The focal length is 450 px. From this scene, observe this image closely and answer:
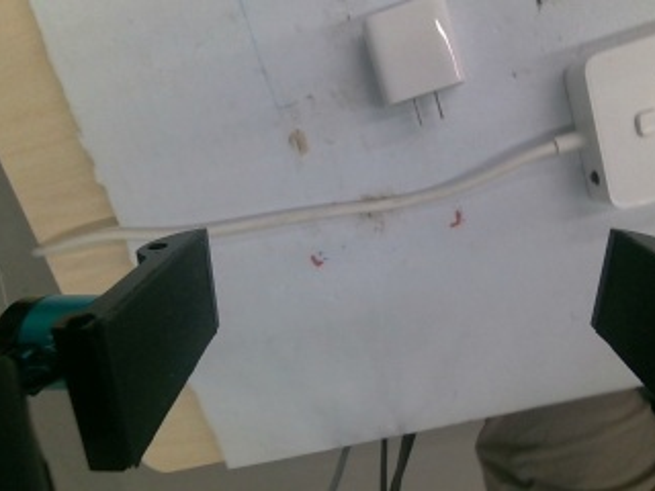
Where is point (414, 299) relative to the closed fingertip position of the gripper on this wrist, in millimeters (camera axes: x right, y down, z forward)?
(40, 35, 188)

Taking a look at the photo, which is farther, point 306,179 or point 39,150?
point 39,150

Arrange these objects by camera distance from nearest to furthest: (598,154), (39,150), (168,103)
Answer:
(598,154) < (168,103) < (39,150)

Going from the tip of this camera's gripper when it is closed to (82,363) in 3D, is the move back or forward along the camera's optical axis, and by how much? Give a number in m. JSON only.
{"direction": "back", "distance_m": 0.044}

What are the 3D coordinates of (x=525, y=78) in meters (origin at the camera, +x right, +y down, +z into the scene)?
(0.118, -0.100, 0.255)

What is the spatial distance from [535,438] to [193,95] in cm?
44.2

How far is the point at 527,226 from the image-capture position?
0.899 feet

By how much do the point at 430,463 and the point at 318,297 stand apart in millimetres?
859

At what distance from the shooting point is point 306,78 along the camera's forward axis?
0.915 feet

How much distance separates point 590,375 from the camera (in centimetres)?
28.8

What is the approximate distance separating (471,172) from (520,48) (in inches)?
3.05

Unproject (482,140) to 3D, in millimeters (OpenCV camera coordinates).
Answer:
(96, -65, 267)

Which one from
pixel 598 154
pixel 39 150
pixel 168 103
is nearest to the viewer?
pixel 598 154

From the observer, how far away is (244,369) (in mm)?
335

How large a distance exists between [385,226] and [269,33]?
0.459 ft

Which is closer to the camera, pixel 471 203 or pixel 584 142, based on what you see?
pixel 584 142

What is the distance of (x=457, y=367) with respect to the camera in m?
0.30

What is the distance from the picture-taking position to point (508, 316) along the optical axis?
289mm

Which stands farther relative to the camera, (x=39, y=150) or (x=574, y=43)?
(x=39, y=150)

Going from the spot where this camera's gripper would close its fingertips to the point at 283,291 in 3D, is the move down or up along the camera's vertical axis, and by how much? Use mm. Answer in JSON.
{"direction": "down", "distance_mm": 30}

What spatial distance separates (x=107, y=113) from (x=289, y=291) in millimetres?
170

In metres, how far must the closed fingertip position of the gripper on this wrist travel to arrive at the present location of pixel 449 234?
0.18

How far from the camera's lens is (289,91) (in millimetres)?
283

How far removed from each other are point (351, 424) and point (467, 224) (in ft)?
0.56

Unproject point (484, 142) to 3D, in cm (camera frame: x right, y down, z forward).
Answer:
(9.7, -6.4, 26.7)

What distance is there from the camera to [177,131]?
11.89 inches

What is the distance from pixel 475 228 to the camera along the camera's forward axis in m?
0.28
